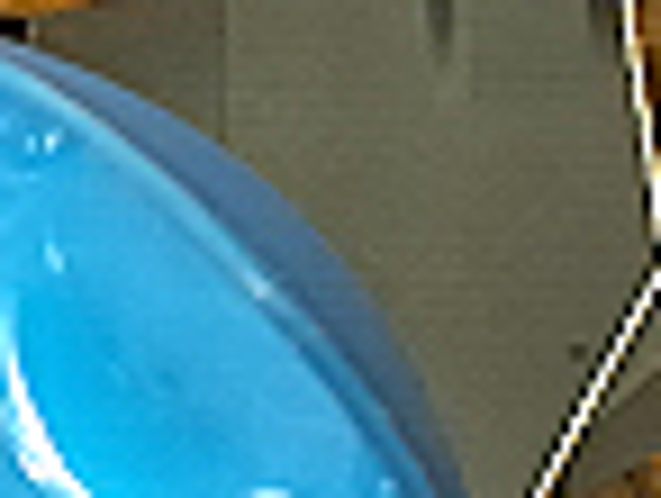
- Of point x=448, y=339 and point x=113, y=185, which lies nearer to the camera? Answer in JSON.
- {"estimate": "point x=113, y=185"}
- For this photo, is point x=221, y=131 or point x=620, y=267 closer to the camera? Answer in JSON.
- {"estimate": "point x=620, y=267"}
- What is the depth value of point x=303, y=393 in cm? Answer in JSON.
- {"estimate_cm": 15.9}
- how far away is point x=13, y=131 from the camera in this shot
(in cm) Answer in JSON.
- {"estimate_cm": 15.5}
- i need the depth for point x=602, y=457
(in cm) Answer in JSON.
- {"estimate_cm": 44.0}
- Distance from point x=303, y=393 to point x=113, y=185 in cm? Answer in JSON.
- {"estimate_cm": 5.6}
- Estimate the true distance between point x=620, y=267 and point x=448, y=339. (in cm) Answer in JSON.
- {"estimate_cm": 9.5}
